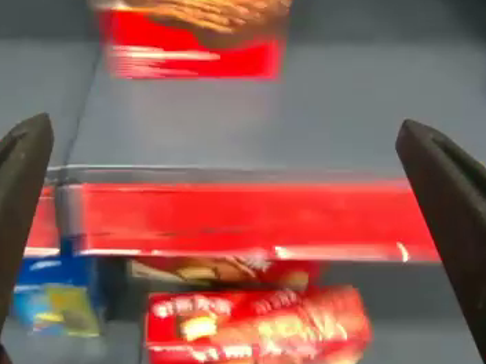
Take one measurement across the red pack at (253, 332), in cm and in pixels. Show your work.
Actual size ≈ 24.0 cm
Edges: (146, 335), (370, 330)
Apparent size = sqrt((370 - 146)^2 + (335 - 330)^2) = 224 px
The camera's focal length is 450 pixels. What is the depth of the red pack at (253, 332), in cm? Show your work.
Depth = focal length * actual size / apparent size = 450 * 24.0 / 224 = 48.2 cm
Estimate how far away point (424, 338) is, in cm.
58.1
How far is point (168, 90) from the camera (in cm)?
28.1
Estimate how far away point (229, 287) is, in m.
0.581
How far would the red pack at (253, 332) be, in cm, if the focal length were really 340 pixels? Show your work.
Depth = focal length * actual size / apparent size = 340 * 24.0 / 224 = 36.4 cm
